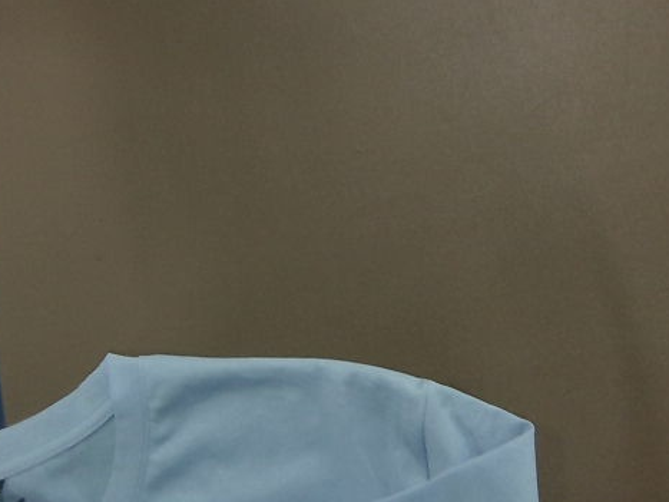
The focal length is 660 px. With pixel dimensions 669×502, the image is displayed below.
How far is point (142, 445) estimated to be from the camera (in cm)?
33.5

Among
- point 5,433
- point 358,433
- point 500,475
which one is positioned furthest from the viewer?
point 5,433

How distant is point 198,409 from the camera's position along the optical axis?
1.091 feet

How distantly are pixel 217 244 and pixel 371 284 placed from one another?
8.5 cm

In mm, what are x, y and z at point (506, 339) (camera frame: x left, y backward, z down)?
(-79, -304, 40)

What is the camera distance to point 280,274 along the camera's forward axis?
1.100 ft

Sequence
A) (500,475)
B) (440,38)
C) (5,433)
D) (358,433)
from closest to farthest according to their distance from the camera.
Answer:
(500,475) → (358,433) → (440,38) → (5,433)

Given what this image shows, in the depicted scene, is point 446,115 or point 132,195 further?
point 132,195

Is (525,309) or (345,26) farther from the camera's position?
(345,26)

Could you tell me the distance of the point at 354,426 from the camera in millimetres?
308

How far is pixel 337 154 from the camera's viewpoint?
33.7 centimetres

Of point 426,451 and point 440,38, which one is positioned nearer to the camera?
point 426,451

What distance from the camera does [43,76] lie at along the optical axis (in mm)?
388

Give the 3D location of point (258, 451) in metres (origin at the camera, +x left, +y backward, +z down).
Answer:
(0.036, -0.318, 0.095)

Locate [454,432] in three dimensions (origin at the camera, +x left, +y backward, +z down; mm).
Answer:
(-54, -299, 82)

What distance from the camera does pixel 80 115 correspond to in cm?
37.8

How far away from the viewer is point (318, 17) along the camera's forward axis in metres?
0.352

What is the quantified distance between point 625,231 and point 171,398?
232 millimetres

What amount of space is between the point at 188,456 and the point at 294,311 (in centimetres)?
8.7

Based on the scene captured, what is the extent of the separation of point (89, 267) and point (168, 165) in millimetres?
70

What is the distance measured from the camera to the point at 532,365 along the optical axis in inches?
11.77

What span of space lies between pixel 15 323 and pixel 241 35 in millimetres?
200

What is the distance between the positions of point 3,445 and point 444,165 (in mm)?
272
